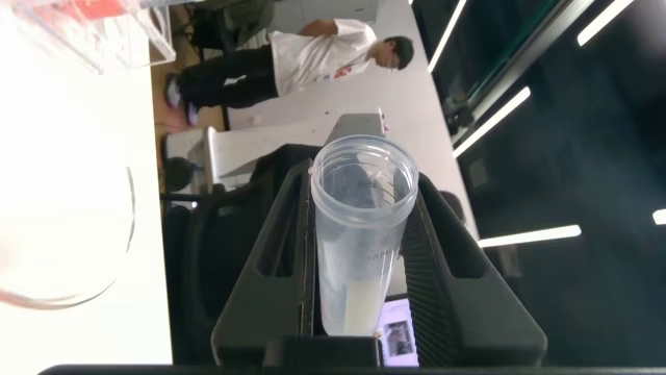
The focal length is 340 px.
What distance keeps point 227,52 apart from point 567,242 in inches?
149.65

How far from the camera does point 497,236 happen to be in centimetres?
439.5

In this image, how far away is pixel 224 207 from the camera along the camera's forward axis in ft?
3.186

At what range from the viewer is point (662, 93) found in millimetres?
2801

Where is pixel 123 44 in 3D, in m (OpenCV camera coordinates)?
(-0.222, -0.158, 0.359)

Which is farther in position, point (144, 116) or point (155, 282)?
point (144, 116)

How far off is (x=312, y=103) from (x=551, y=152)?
2.641 m

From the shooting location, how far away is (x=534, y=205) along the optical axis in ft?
12.764

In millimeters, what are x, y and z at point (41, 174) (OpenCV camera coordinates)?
(-193, -11, 223)

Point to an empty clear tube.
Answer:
[358,225]

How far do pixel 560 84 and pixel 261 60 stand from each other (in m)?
3.192

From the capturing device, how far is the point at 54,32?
0.849ft

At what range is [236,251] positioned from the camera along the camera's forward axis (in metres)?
0.911

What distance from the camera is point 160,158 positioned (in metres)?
1.892

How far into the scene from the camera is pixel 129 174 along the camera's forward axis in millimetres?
323

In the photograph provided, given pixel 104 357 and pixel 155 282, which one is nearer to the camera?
pixel 104 357

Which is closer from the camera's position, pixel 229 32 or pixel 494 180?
pixel 229 32

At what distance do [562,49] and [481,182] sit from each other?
1.760 m
